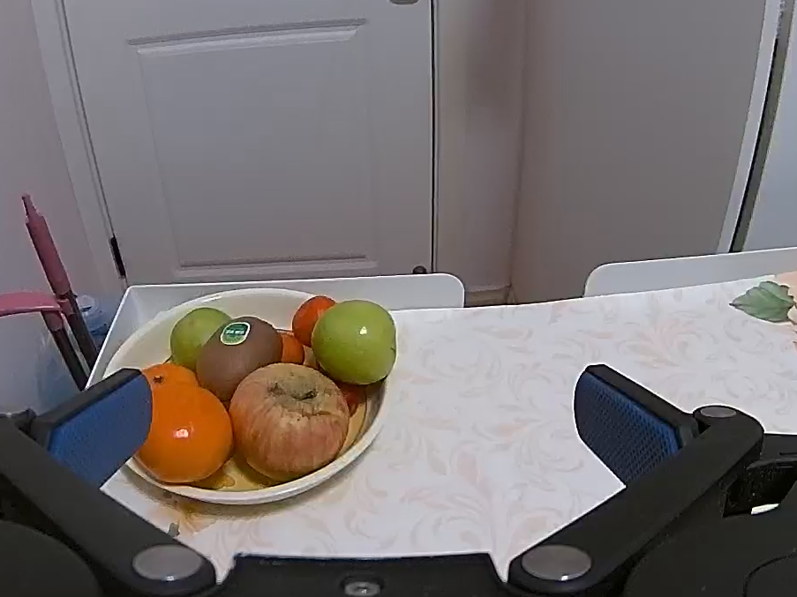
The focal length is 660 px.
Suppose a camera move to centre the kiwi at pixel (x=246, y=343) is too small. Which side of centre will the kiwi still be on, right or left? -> Left.
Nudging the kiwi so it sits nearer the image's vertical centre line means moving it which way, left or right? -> Right.
